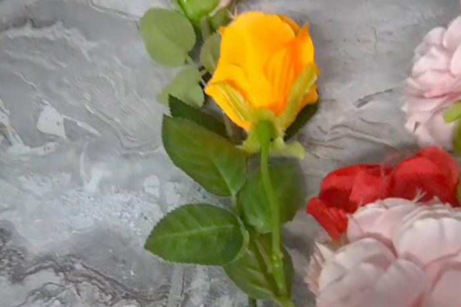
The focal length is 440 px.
Tell me the width of the orange rose in the real world. Answer in cm.
around 5.8 cm
